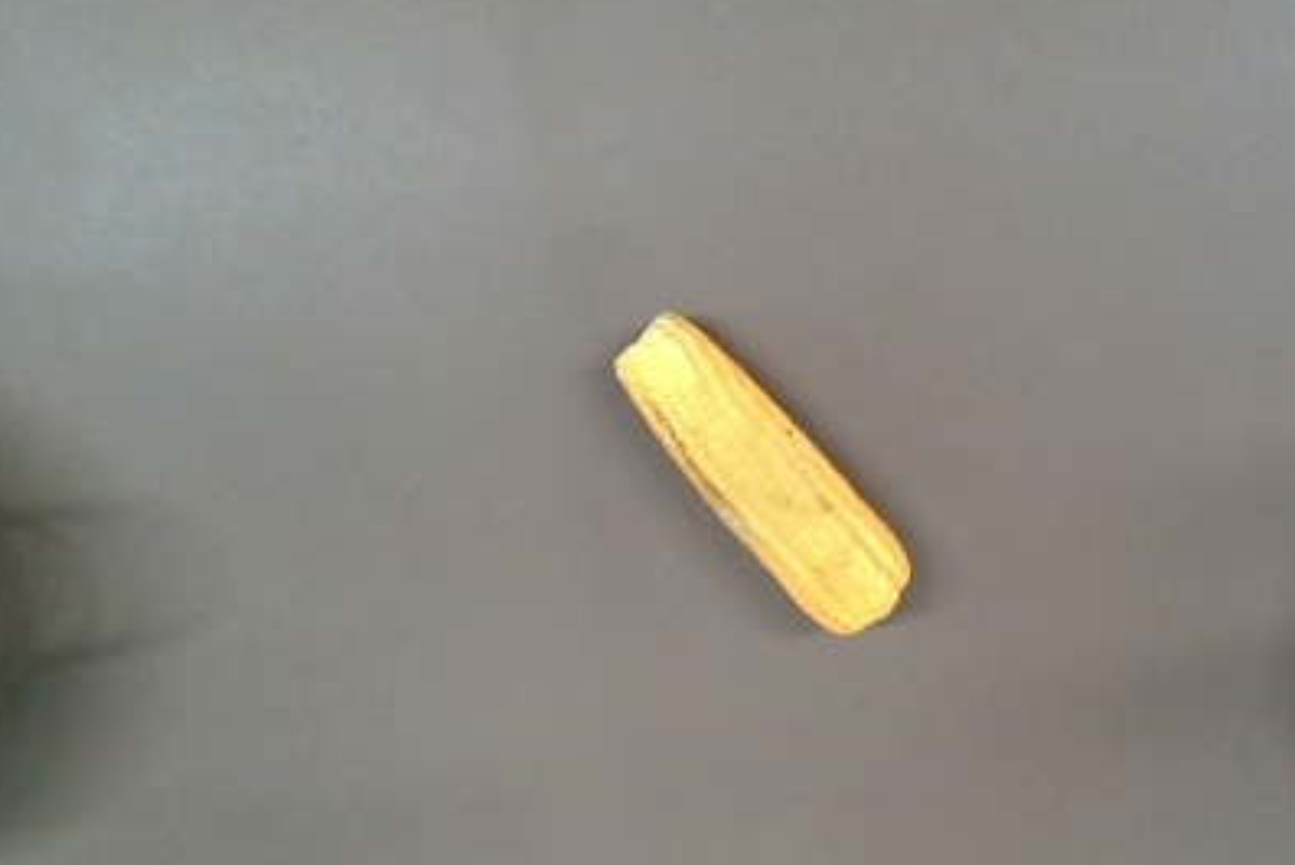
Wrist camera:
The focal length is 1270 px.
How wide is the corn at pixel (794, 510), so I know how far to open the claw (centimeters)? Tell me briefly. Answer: The real-world width of the corn at pixel (794, 510) is close to 4.6 cm.
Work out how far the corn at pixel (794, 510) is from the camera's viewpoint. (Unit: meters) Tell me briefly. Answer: Along the camera's viewing axis, the corn at pixel (794, 510) is 0.515 m out.
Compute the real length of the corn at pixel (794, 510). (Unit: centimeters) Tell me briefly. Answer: The object referred to as the corn at pixel (794, 510) is roughly 15.1 cm long.
